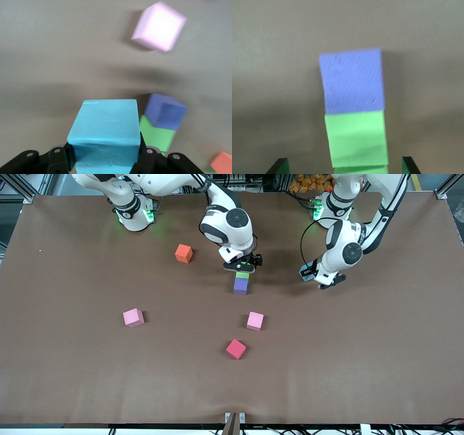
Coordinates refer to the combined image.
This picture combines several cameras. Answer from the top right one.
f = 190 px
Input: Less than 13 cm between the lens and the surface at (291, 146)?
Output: No
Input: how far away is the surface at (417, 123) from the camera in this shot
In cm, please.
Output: 24.6 cm
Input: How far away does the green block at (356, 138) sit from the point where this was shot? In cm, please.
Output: 20.2 cm
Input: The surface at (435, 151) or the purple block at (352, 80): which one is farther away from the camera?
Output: The surface at (435, 151)
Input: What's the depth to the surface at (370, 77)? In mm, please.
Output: 183 mm
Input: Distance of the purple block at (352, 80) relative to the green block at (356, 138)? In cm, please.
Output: 6.3 cm
